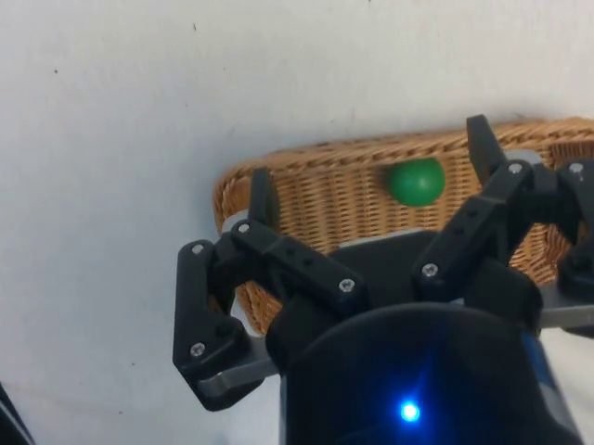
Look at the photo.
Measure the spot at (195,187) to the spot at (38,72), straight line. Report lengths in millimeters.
147
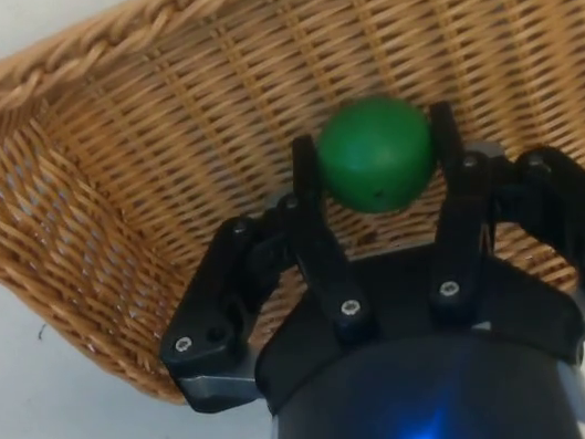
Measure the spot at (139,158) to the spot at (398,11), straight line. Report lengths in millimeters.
122
